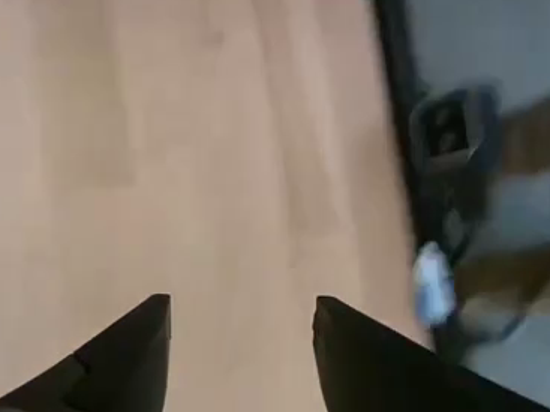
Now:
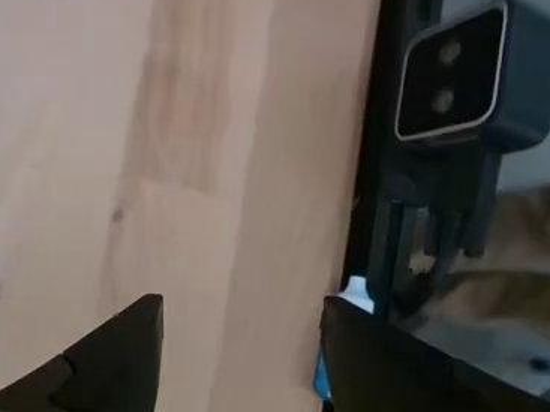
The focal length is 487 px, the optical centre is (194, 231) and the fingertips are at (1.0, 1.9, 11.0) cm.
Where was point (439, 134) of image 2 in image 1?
[449, 157]
